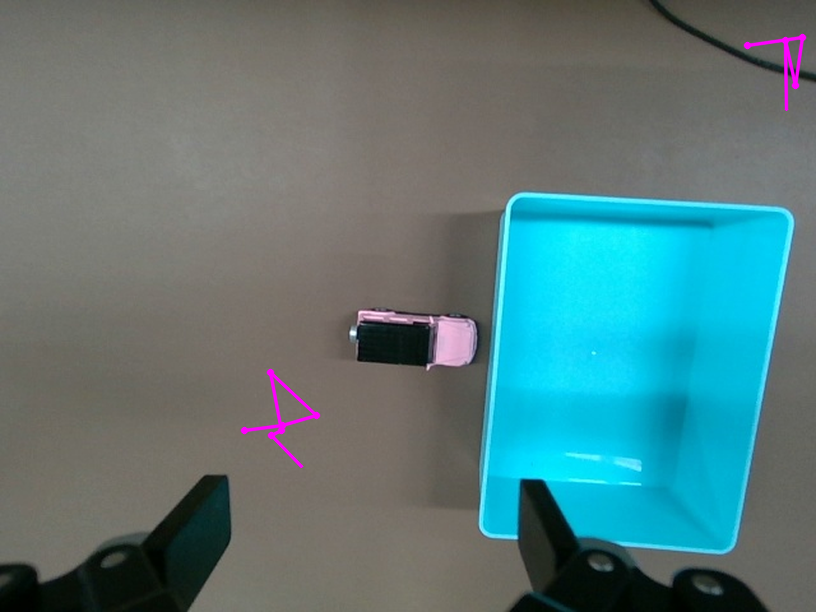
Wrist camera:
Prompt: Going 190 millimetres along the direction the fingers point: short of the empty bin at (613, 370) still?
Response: Yes.

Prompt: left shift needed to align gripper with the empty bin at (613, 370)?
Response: No.

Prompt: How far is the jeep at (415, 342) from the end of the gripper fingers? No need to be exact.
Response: About 310 millimetres.

